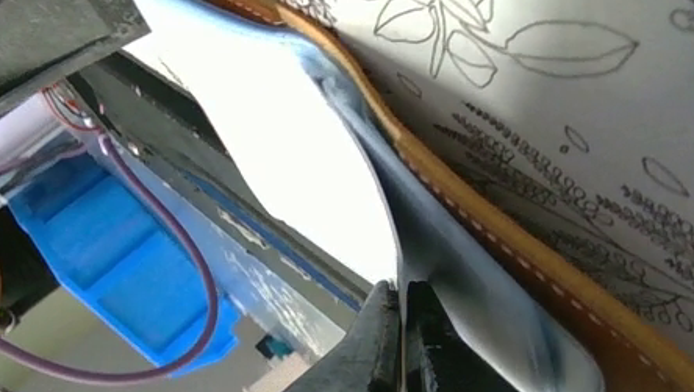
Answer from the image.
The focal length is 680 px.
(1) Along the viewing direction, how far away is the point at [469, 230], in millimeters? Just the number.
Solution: 129
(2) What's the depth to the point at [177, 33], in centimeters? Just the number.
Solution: 17.1
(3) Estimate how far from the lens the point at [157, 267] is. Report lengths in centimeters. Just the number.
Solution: 79.1
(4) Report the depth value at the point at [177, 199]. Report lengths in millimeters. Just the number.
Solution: 525
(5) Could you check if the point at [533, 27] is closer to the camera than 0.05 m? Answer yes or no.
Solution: No.
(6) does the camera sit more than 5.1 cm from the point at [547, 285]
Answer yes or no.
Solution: Yes.
